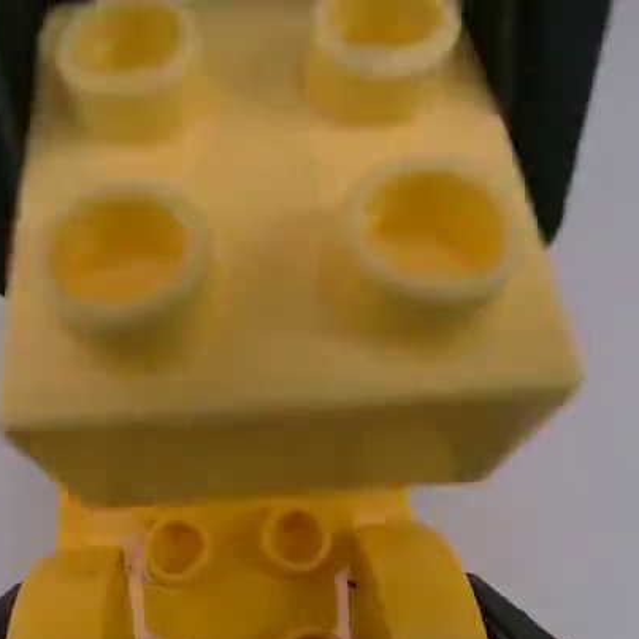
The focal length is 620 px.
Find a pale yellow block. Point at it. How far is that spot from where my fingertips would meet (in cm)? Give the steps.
Where the fingertips would meet: at (249, 611), depth ≈ 9.5 cm
Pale yellow block: at (302, 387), depth ≈ 3.7 cm
Forward = object depth − fingertip depth = 3.7 − 9.5 = -5.8 cm
Right of the fingertips ≈ 0.3 cm
Down from the fingertips ≈ -3.4 cm
Distance = √(forward² + right² + down²) = √((-5.8)² + 0.3² + (-3.4)²) = 6.7 cm
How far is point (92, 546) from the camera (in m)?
0.08
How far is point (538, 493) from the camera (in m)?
0.11
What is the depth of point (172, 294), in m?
0.04
